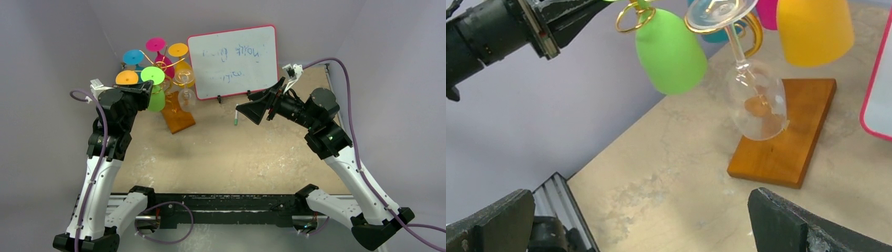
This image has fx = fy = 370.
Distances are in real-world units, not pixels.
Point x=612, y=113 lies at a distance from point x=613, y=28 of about 7.7 inches.
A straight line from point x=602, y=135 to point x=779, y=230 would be 31.2 inches long.
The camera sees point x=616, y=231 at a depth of 26.6 inches.
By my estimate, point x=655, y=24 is 17.2 inches from the camera.
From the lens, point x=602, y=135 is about 34.8 inches away.
